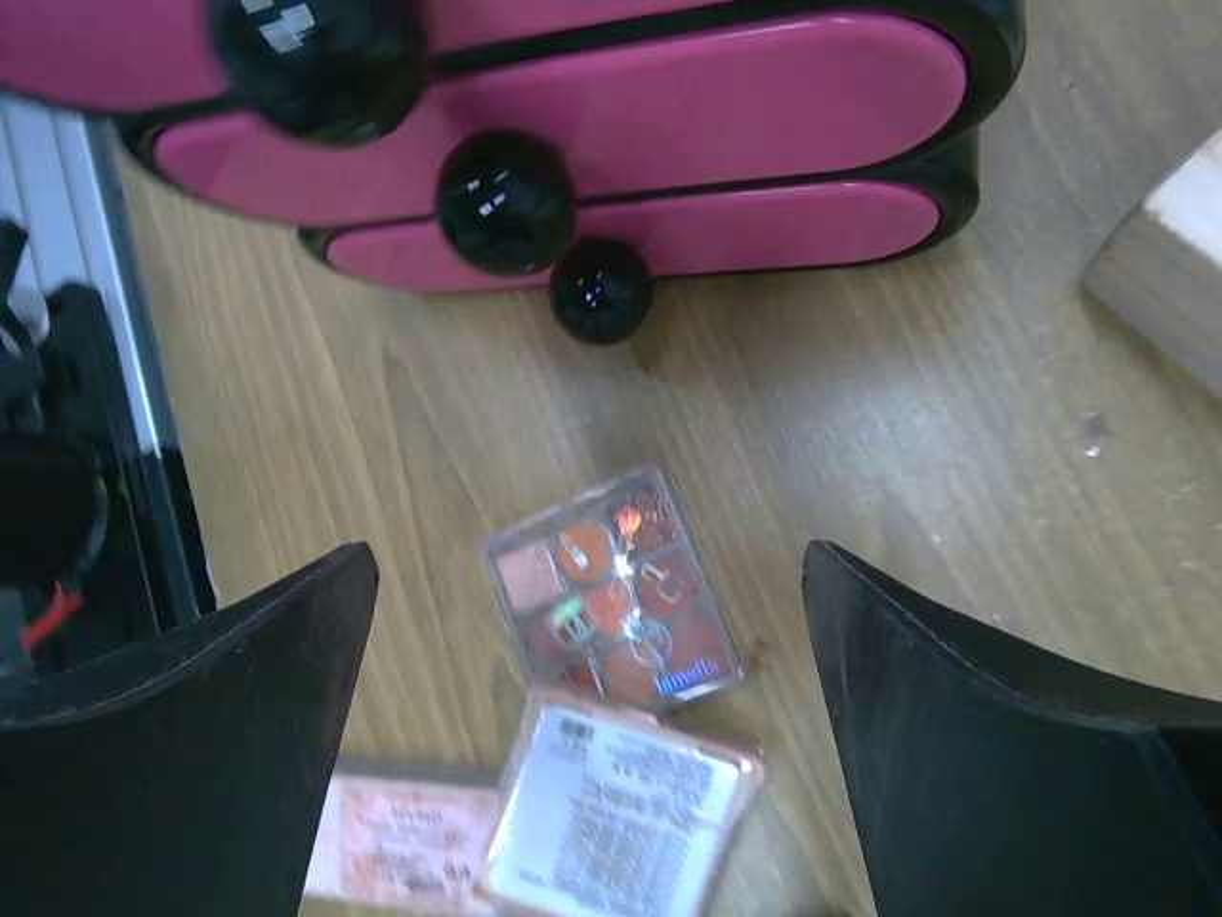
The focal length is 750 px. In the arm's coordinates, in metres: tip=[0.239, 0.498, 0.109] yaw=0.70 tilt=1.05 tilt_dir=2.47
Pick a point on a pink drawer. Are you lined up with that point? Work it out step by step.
Pink drawer: pixel (833, 90)
Going straight down, the gripper lands at: (685, 565)
Error right in the image ≈ 0.053 m
Error up in the image ≈ 0.083 m
Image right, in the arm's axes = (cos(yaw), sin(yaw)) = (cos(0.70), sin(0.70)) = (0.765, 0.644)
Image up, in the arm's axes = (-sin(yaw), cos(yaw)) = (-0.644, 0.765)
Move = error right × image right + error up × image up = 0.053 × (0.765, 0.644) + 0.083 × (-0.644, 0.765) = (-0.013, 0.098) m
Target = tip + move = (0.239, 0.498) + (-0.013, 0.098) = (0.226, 0.596) m
Distance to move = √((-0.013)² + 0.098²) = 0.099 m
Lined up (within 0.02 m)? 0.099 ≥ 0.02, so no
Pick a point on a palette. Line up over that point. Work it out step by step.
Palette: pixel (604, 593)
Going straight down, the gripper lands at: (685, 565)
Error right in the image ≈ -0.026 m
Error up in the image ≈ -0.008 m
Image right, in the arm's axes = (cos(yaw), sin(yaw)) = (cos(0.70), sin(0.70)) = (0.765, 0.644)
Image up, in the arm's axes = (-sin(yaw), cos(yaw)) = (-0.644, 0.765)
Move = error right × image right + error up × image up = -0.026 × (0.765, 0.644) + (-0.008) × (-0.644, 0.765) = (-0.015, -0.023) m
Target = tip + move = (0.239, 0.498) + (-0.015, -0.023) = (0.224, 0.475) m
Distance to move = √((-0.015)² + (-0.023)²) = 0.027 m
Lined up before moving (within 0.02 m)? 0.027 ≥ 0.02, so no
